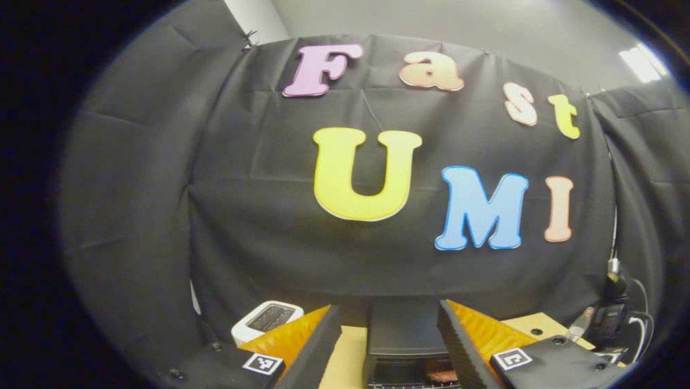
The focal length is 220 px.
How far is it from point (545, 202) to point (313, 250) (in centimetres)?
91.0

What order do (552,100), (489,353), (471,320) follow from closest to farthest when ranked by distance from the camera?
1. (489,353)
2. (471,320)
3. (552,100)

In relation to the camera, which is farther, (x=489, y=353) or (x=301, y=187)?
(x=301, y=187)

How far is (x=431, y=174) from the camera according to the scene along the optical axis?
0.68 m

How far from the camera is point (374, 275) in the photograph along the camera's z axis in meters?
0.67

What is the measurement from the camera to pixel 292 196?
0.72 m

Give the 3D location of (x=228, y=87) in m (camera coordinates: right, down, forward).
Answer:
(-0.548, -0.542, 0.780)

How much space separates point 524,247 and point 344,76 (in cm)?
103.0

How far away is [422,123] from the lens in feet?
2.29

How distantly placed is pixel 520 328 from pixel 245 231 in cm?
110.6

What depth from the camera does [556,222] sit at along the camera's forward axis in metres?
0.57

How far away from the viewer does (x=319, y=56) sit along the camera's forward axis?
78.8cm

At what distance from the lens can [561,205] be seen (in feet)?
1.88

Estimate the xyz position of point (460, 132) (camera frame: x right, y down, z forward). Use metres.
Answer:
(0.395, -0.257, 0.672)

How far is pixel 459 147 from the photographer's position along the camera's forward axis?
0.67 metres

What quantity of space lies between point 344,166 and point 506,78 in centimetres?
86.4

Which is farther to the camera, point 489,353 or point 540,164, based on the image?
point 540,164

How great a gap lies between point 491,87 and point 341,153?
0.70 metres

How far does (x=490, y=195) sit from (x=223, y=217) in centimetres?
96.0

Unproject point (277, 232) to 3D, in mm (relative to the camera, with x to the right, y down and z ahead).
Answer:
(-233, 141, 715)

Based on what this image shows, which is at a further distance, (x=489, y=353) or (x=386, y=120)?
(x=386, y=120)

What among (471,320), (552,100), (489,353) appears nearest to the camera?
(489,353)

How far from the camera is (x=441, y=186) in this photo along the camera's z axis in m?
0.67
